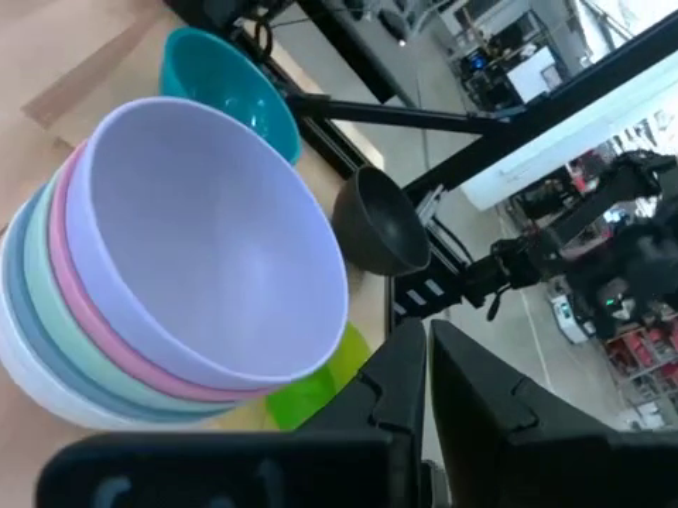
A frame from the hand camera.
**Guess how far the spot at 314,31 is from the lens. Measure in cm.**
91.2 cm

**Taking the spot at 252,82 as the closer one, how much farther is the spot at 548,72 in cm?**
387.9 cm

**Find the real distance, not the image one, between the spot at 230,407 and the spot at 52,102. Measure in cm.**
28.4 cm

